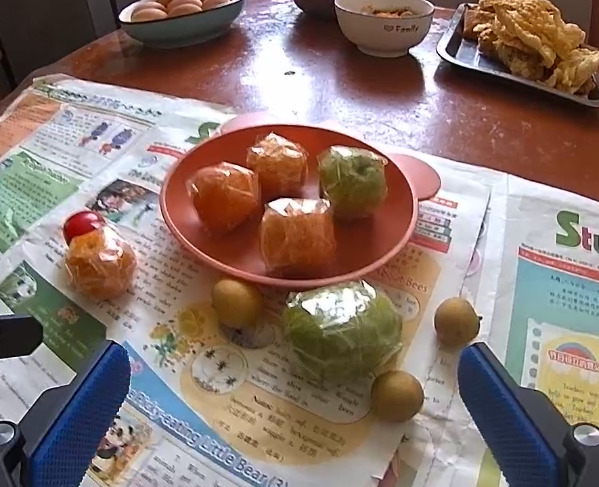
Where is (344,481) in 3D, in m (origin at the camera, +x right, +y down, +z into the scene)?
(0.019, 0.101, 0.155)

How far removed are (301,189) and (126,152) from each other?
0.539ft

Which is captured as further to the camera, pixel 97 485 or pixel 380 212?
pixel 380 212

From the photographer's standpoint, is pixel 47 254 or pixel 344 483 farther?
pixel 47 254

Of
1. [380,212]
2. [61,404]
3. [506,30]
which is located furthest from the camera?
[506,30]

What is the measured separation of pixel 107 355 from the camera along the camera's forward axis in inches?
3.93

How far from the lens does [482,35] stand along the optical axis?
422 millimetres

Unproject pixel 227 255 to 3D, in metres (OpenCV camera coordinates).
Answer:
(-0.040, 0.007, 0.230)

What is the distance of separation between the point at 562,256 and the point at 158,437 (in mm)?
253

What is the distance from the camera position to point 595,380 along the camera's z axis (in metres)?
0.172

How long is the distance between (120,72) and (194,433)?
44.7 cm

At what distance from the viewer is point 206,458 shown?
0.538 feet

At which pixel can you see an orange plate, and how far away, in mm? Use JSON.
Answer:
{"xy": [189, 234], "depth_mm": 234}

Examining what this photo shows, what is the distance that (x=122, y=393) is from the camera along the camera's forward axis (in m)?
0.105

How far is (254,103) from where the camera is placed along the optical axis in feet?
1.203

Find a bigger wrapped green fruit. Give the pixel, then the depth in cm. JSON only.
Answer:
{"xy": [342, 328], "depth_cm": 16.6}

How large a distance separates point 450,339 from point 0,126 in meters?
0.509

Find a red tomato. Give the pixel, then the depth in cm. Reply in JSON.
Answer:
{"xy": [82, 223], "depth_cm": 23.7}

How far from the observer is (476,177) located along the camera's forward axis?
0.280 m

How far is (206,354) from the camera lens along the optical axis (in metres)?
0.201
